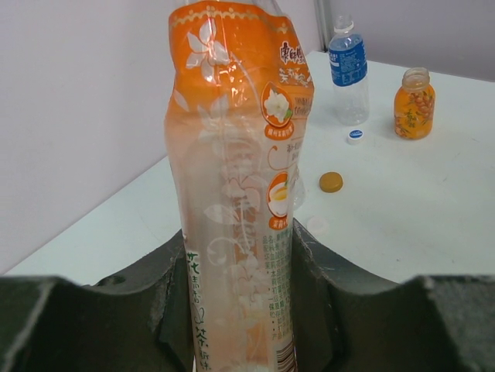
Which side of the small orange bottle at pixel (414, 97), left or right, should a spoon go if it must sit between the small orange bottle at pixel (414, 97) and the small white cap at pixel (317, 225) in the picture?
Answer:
left
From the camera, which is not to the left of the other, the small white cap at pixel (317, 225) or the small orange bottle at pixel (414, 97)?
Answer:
the small orange bottle
